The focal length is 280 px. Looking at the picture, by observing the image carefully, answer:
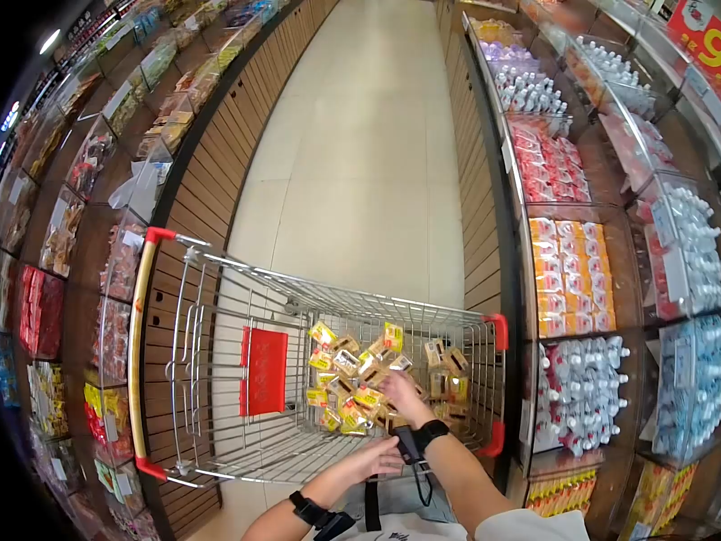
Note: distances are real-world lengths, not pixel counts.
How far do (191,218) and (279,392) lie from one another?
2.889 feet

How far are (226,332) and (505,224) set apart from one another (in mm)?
1345

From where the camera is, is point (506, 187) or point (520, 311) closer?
point (520, 311)

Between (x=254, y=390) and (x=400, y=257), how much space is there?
0.983m

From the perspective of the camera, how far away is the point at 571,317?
0.488m

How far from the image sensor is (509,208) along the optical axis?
0.704m

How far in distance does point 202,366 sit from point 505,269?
4.554ft

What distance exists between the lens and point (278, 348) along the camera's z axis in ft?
2.244

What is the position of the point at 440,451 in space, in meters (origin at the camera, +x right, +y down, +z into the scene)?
(0.118, 0.293, 0.363)

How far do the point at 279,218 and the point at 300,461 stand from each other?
1.232 m

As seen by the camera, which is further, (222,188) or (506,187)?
(222,188)

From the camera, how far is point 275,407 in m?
0.637

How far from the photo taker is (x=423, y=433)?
403mm

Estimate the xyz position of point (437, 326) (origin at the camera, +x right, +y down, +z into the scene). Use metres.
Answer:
(0.231, 0.174, 0.814)

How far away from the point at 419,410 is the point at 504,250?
1.677 feet

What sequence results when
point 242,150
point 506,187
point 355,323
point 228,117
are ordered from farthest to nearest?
1. point 242,150
2. point 228,117
3. point 355,323
4. point 506,187

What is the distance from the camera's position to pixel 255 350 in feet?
2.024

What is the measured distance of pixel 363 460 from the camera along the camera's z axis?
350mm

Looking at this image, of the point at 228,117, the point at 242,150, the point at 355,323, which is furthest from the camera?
the point at 242,150

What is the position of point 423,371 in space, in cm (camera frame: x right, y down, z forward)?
(18.5, 31.0, 79.0)

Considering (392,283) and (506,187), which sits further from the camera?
(392,283)

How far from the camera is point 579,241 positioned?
1.736 feet

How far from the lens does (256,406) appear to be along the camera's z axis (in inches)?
22.88
